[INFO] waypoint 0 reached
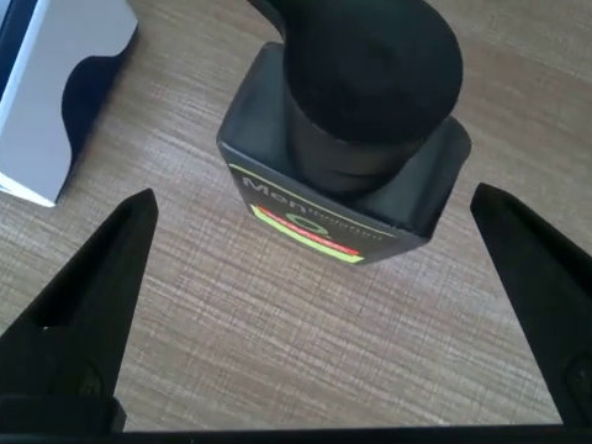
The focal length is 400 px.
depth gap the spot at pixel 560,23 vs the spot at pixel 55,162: 36 mm
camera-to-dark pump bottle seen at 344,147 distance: 73 mm
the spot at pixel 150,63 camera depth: 210 mm
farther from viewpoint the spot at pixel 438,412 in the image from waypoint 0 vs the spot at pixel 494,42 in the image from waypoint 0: The spot at pixel 494,42 in the image from waypoint 0
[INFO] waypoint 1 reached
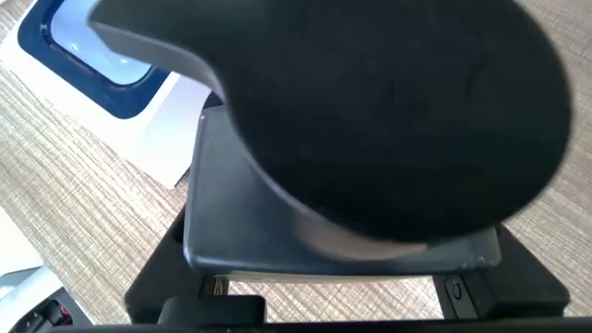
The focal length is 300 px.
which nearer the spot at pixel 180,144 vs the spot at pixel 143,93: The spot at pixel 143,93
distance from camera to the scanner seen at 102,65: 136 mm
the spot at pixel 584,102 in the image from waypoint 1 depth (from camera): 162 mm
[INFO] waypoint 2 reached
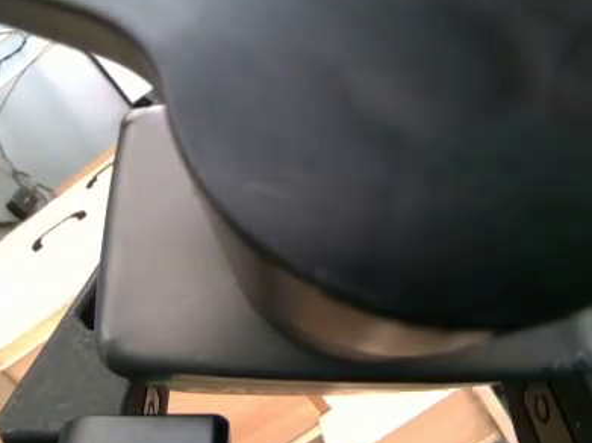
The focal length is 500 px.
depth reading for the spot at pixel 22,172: 2149 mm
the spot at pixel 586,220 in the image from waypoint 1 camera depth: 150 mm
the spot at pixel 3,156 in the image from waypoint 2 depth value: 2100 mm
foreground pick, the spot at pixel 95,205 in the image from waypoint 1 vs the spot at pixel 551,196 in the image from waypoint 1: The spot at pixel 551,196 in the image from waypoint 1
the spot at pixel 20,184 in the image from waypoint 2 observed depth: 2093 mm
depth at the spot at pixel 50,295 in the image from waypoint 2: 538 mm
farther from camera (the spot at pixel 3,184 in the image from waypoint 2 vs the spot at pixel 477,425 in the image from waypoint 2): The spot at pixel 3,184 in the image from waypoint 2
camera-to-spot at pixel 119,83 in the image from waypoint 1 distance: 132 mm
